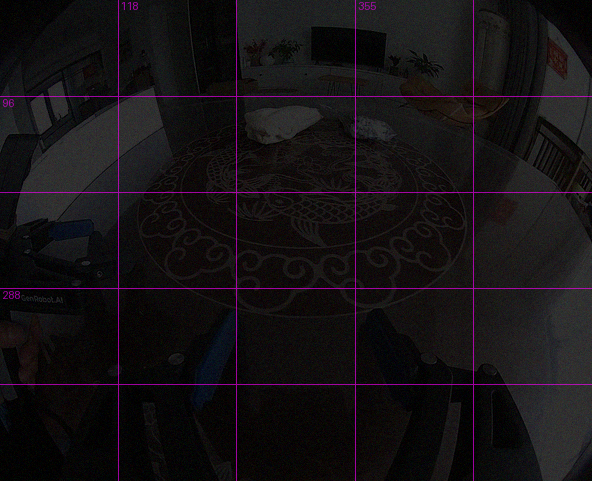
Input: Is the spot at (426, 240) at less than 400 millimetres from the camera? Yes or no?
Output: Yes.
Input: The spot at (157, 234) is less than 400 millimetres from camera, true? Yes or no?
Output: Yes.
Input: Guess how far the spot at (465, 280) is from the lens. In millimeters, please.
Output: Approx. 138 millimetres.
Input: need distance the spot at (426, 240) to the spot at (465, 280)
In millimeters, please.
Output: Approx. 46 millimetres.
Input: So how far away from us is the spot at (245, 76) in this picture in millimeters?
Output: Approx. 2312 millimetres.
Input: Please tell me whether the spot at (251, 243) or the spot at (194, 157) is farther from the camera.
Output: The spot at (194, 157).
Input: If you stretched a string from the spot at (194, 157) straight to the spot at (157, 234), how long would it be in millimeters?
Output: Approx. 137 millimetres.
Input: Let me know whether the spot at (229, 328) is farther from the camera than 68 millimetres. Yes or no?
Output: Yes.
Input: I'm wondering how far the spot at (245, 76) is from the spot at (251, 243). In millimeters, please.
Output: Approx. 3284 millimetres.
